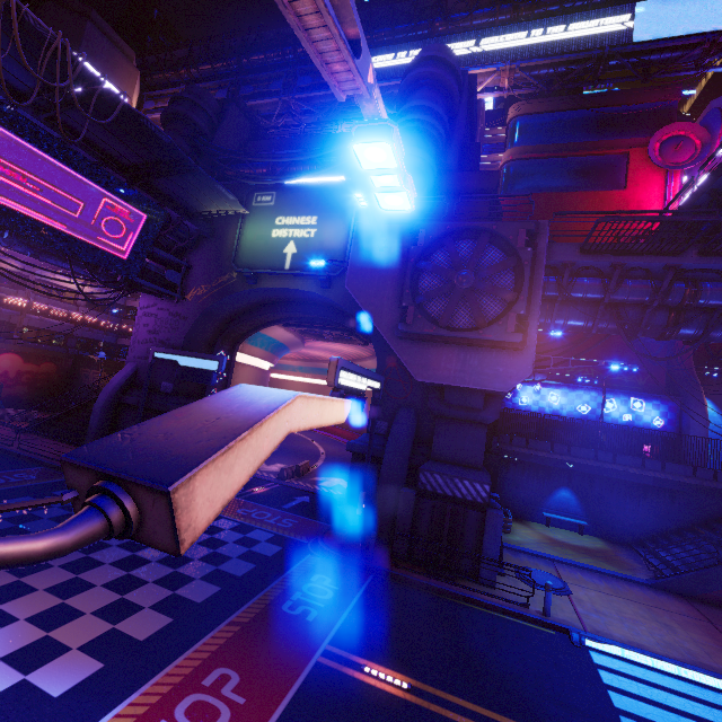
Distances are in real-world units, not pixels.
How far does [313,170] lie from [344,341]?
47.6 ft

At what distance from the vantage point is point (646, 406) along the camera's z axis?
2766 centimetres

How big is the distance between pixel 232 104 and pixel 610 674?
36161 mm

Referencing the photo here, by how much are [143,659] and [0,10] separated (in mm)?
13717

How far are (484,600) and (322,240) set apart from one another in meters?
18.4

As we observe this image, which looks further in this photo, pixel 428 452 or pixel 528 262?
pixel 428 452

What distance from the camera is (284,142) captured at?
26891 millimetres

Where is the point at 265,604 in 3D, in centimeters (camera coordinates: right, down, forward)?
(-280, 713, 1059)

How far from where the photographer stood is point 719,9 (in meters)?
29.2

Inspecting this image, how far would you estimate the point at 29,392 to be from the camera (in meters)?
35.5

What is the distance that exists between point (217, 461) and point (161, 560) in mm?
14197

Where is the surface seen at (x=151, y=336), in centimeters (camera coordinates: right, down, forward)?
(-1415, -164, 2441)

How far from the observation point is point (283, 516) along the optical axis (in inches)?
709

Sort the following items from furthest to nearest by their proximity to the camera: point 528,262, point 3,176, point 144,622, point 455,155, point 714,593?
1. point 455,155
2. point 714,593
3. point 3,176
4. point 528,262
5. point 144,622

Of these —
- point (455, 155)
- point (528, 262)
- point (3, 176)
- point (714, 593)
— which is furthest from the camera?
point (455, 155)

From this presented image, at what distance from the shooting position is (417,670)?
8.89 m

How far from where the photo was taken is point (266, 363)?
3778cm

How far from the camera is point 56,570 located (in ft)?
34.8

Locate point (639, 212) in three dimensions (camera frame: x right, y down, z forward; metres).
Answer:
(9.57, -5.10, 12.42)

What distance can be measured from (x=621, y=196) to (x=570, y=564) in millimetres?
30269

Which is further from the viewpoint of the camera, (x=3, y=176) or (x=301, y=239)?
(x=301, y=239)

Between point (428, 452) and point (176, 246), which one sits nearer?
point (428, 452)

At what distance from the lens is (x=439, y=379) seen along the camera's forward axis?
13078 mm
